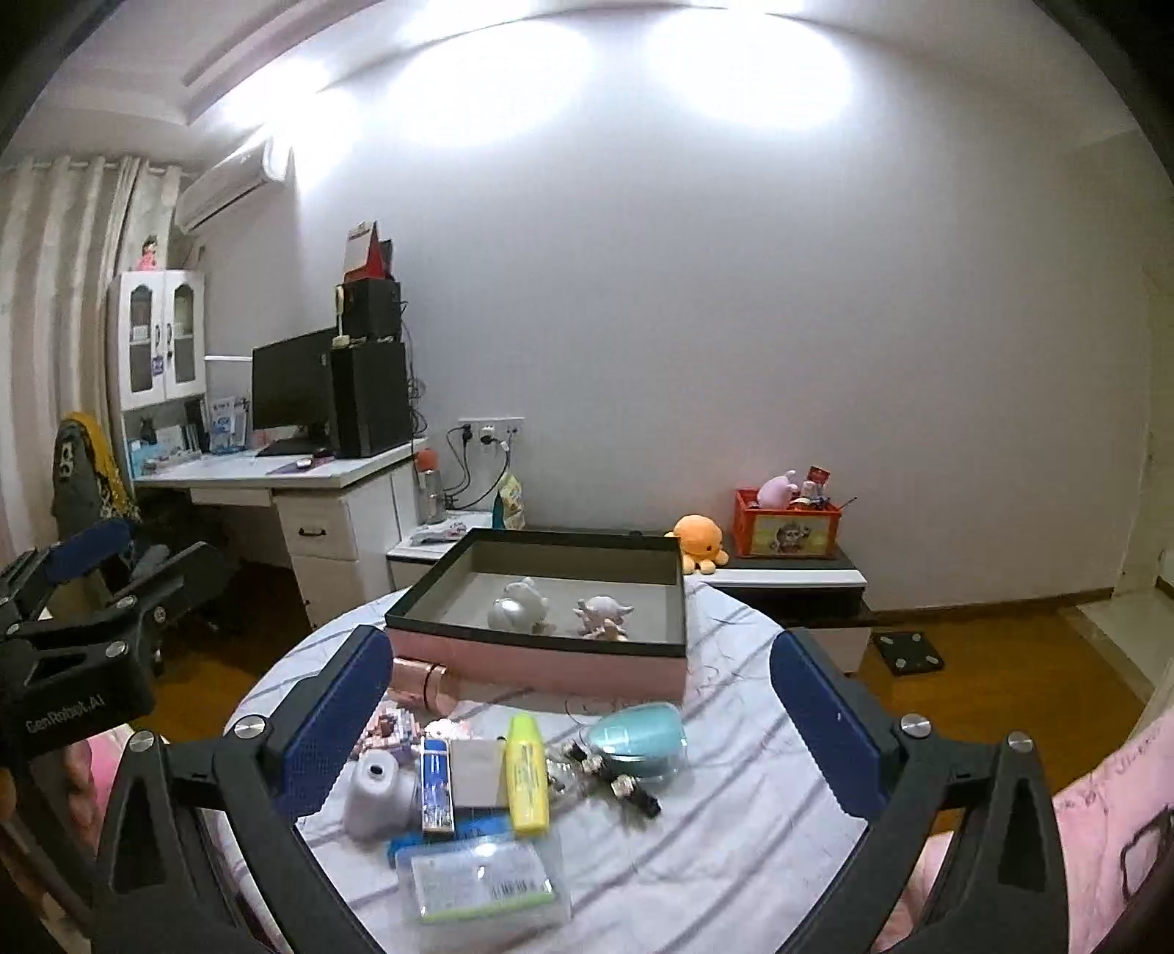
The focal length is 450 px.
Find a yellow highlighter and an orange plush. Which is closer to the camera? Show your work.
Yellow highlighter: at (527, 775), depth ≈ 23.9 cm
Orange plush: at (698, 540), depth ≈ 122.8 cm
Compare the depths: 23.9 < 122.8
Answer: yellow highlighter
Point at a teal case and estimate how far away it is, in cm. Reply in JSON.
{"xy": [639, 738], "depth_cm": 28.0}
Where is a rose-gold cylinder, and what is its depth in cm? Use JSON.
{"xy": [419, 683], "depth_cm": 33.1}
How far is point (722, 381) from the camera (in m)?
1.369
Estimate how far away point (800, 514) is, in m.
1.237
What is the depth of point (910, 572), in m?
1.424
